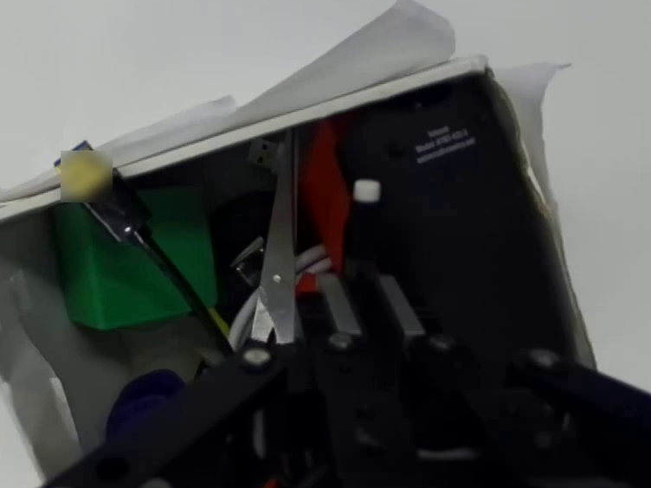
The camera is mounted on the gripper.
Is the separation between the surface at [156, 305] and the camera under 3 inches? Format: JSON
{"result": false}

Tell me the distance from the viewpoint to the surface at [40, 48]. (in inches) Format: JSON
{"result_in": 10.2}

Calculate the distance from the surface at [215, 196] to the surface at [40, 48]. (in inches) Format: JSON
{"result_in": 4.3}

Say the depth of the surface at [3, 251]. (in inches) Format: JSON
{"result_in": 7.6}

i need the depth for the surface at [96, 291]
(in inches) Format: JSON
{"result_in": 7.9}

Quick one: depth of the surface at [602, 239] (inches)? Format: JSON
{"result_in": 11.3}

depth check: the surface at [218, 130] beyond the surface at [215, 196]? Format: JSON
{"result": false}

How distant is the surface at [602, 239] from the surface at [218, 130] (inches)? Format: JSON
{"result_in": 7.7}

